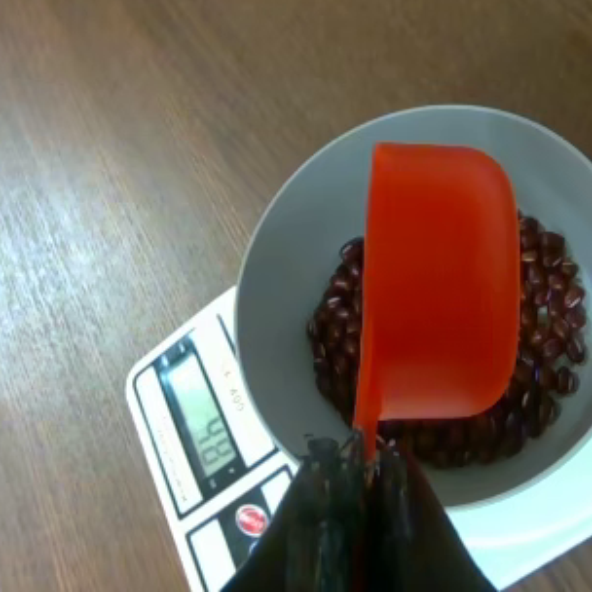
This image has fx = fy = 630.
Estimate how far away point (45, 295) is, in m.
0.34
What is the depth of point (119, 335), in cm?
31.9
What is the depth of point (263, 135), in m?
0.33
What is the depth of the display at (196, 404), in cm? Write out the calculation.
True size ≈ 4.9 cm
Endpoints: (180, 363), (221, 469)
Size in the image = √((221 - 180)² + (469 - 363)²) = 114 px
Distance = focal length × true size / size in the image = 630 × 4.9 / 114 = 27.1 cm
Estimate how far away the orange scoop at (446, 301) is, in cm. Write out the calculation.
True size ≈ 2.6 cm
Endpoints: (363, 297), (519, 305)
Size in the image = √((519 - 363)² + (305 - 297)²) = 156 px
Distance = focal length × true size / size in the image = 630 × 2.6 / 156 = 10.5 cm
